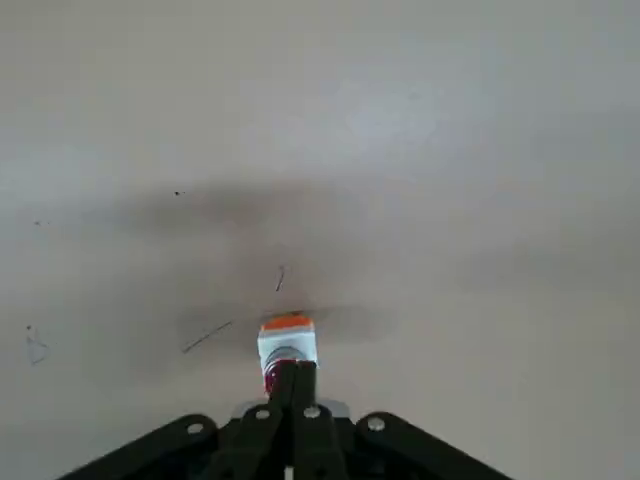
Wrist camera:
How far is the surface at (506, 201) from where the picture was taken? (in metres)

The surface at (506, 201) sits about 0.282 metres away.

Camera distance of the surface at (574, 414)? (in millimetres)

The surface at (574, 414) sits about 318 millimetres away.

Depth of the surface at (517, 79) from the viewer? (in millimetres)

267 millimetres.

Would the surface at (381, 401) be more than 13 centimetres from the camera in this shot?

Yep.

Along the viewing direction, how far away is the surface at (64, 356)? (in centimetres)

Its depth is about 29.4 centimetres.

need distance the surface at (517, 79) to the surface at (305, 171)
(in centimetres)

My estimate is 16.1 centimetres.

